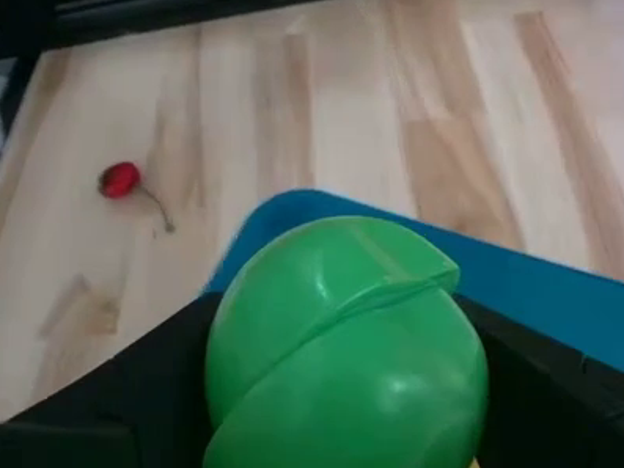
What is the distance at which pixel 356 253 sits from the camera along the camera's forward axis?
8.2cm

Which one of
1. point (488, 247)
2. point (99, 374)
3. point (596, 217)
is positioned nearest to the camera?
point (99, 374)

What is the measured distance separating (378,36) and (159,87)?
132 millimetres

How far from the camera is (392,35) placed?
0.291 m

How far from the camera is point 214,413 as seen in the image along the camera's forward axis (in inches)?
3.09

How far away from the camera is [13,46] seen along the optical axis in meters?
0.333

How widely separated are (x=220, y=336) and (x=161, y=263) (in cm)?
16.4

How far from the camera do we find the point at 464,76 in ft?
0.873

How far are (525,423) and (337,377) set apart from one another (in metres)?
0.029

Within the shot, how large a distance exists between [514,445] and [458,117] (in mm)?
200

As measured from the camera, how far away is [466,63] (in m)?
0.271

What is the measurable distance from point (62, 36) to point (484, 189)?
0.950ft

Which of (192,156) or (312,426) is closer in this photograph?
(312,426)

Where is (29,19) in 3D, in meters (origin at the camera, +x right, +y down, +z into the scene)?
(-0.185, -0.140, 0.323)

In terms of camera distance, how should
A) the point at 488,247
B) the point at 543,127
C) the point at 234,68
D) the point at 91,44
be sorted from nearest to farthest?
the point at 488,247 < the point at 543,127 < the point at 234,68 < the point at 91,44

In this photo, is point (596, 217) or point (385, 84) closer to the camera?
point (596, 217)

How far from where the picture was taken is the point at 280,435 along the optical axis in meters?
0.072

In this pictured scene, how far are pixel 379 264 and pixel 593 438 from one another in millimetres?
36

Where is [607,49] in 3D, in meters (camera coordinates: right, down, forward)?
(0.149, -0.093, 0.259)

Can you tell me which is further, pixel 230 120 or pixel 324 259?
pixel 230 120

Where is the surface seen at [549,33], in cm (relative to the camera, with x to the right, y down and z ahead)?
(12.6, -10.6, 27.2)

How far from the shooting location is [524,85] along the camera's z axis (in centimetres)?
25.6

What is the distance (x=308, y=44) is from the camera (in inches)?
11.78
